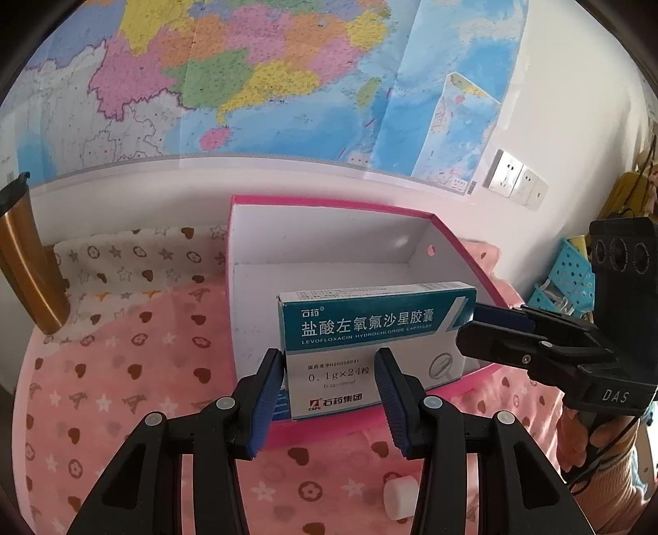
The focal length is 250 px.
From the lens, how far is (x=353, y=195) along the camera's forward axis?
1.127ft

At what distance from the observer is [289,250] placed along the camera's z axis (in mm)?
337

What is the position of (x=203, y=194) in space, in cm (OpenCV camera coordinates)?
(-16.1, -12.1, 27.6)

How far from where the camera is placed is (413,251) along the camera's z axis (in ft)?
1.332

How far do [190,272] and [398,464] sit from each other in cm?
34.5

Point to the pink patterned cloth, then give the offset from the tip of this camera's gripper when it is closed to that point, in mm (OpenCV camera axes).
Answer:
(123, 370), offset (-219, 51, 61)

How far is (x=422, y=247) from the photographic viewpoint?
386 millimetres

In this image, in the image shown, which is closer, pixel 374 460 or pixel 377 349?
pixel 377 349

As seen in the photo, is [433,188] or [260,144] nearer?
[260,144]

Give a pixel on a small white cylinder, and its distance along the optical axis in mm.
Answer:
(401, 495), 154 mm

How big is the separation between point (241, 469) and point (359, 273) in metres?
0.301

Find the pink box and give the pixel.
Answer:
(329,424)

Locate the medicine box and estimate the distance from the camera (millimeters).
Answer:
(369, 329), 118 millimeters

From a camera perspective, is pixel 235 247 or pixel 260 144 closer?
pixel 260 144

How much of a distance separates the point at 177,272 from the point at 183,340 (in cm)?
11.2

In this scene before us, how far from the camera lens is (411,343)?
0.423ft

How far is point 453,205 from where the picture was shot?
1.320ft

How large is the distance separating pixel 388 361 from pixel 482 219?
1.581ft

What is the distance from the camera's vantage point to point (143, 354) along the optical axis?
0.700ft

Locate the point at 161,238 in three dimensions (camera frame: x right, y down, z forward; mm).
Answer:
(-218, -66, 269)

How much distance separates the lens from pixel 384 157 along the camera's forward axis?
308 mm
